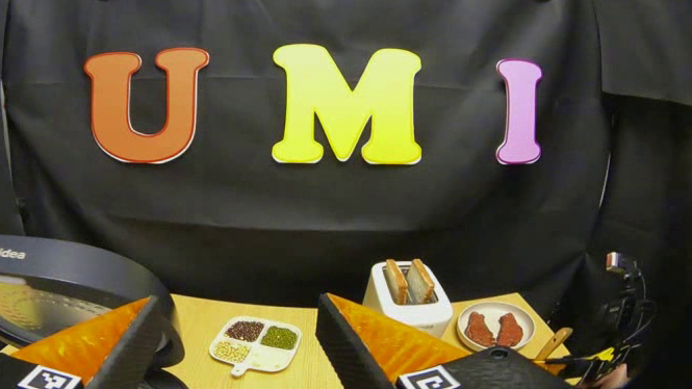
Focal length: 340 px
- camera depth of pixel <134, 55>: 592 millimeters
- camera depth of pixel <207, 322>: 575 millimeters
- camera depth of pixel <513, 255>: 827 millimeters
